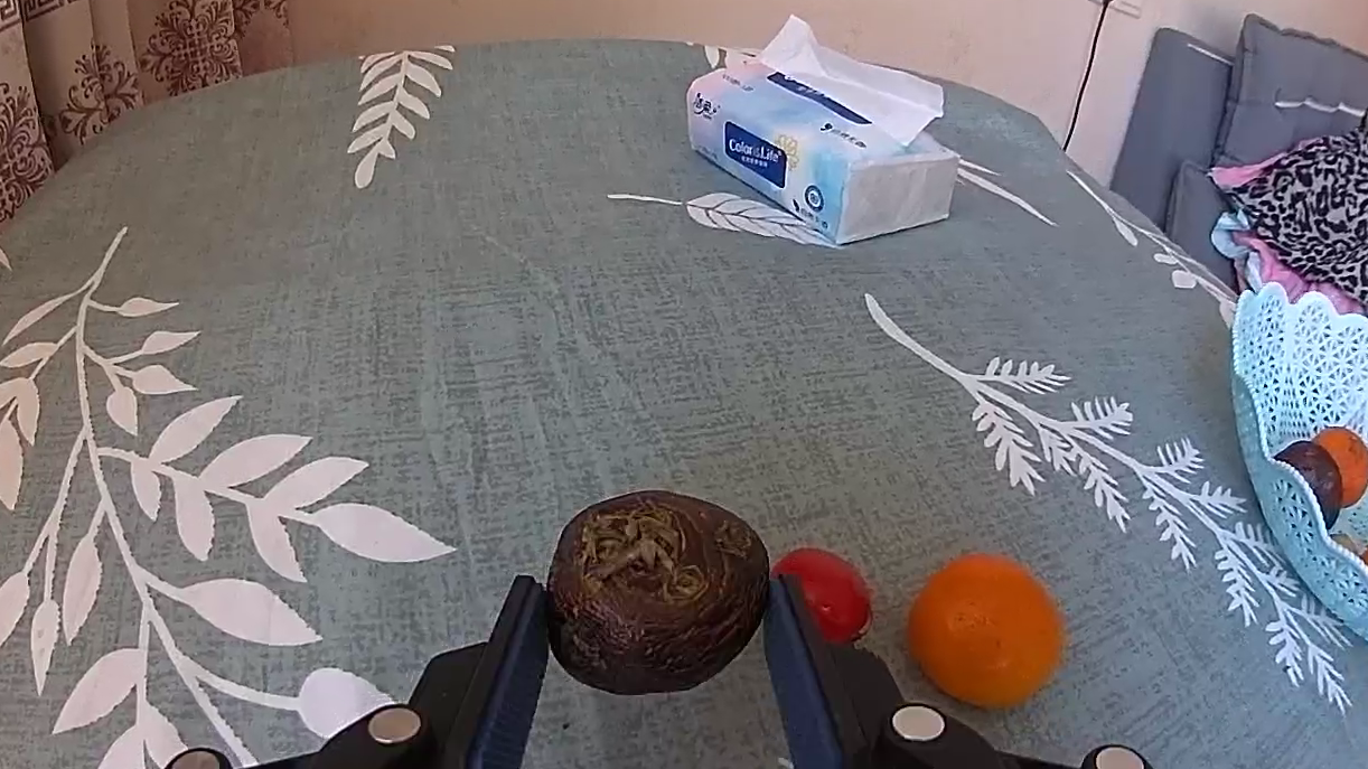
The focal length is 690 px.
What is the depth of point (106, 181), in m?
0.307
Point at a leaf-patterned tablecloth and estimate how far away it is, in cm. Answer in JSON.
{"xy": [271, 305], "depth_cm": 24.3}
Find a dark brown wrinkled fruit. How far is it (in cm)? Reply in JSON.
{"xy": [656, 592], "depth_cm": 11.2}
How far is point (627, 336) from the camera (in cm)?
24.7
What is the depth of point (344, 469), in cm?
19.3
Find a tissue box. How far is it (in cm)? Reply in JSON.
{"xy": [820, 156], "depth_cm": 29.3}
